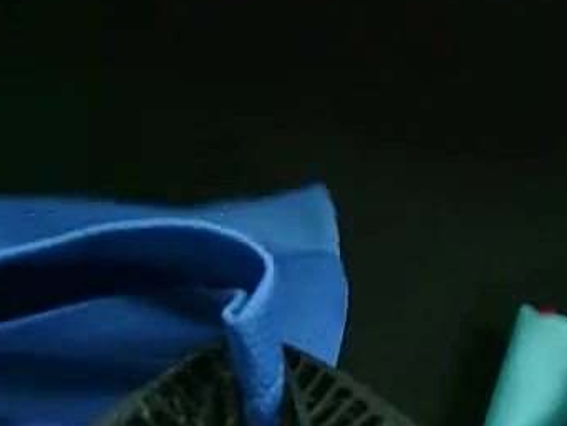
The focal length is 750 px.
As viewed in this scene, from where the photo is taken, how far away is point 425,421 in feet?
0.900

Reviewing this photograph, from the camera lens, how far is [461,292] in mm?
289

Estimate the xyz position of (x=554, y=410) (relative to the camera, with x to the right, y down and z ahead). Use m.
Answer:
(0.092, 0.067, 0.253)

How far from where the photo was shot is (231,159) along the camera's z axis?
11.40 inches

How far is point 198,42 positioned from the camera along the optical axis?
0.300 metres

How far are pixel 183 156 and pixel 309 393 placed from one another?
18.4 cm

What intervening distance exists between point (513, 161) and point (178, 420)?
0.233 metres

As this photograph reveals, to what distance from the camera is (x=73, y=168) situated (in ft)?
0.917

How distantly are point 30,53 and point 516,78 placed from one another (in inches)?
7.70

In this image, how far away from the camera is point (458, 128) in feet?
1.009

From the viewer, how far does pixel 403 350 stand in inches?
11.00

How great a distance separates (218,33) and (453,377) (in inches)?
6.37

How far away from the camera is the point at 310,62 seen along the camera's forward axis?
30.5cm

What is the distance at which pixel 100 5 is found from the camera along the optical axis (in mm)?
298

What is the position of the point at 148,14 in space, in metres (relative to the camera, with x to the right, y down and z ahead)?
(-0.053, -0.078, 0.300)

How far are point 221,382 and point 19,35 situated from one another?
21.4cm

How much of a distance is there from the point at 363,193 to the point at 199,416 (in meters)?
0.194

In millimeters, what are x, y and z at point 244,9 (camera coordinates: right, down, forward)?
(-16, -82, 307)
